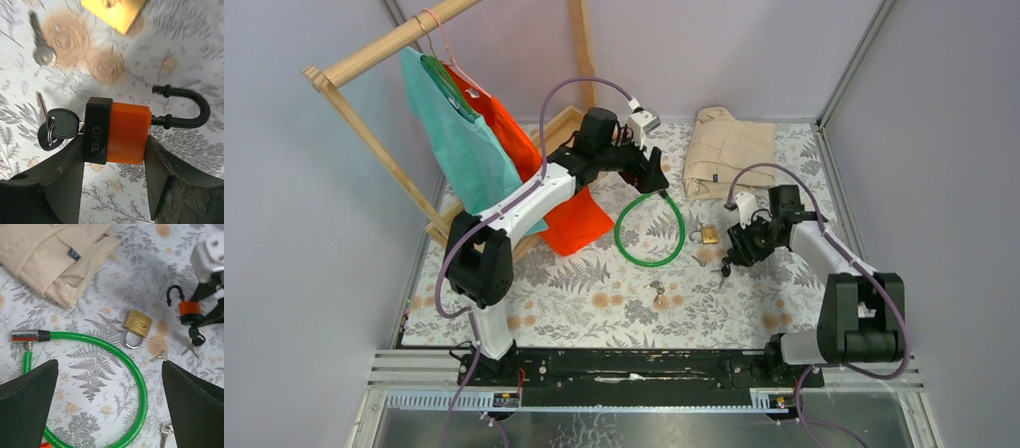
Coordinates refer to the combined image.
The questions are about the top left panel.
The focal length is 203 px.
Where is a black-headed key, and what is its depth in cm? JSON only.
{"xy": [59, 125], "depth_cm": 13.9}
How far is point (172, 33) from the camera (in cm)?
15.6
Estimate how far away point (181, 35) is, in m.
0.156
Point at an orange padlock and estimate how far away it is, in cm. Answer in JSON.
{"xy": [122, 133], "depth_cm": 12.9}
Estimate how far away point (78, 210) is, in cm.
11.5
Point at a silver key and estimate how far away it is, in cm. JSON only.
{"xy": [40, 51], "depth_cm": 17.2}
